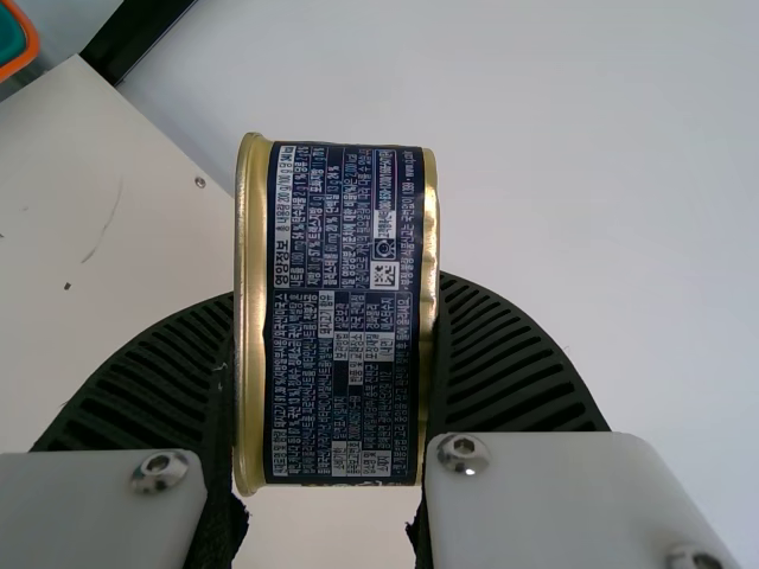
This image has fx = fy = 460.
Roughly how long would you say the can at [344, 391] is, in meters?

~0.080 meters.

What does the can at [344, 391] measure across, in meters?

~0.046 meters.

